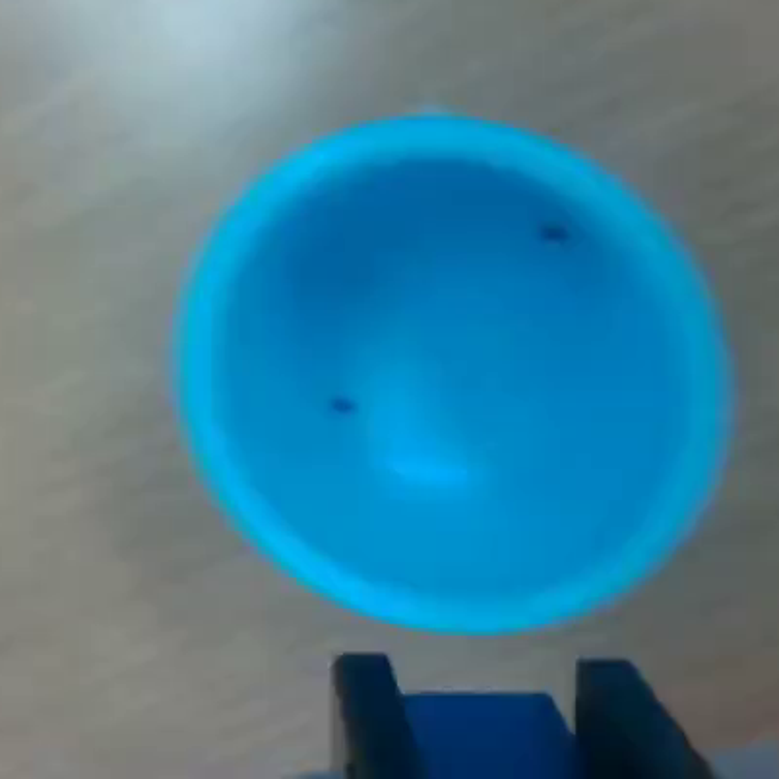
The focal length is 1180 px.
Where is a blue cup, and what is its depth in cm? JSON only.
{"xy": [454, 380], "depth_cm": 29.0}
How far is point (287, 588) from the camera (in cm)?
31.6
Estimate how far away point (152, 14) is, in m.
0.295
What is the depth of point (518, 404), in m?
0.285
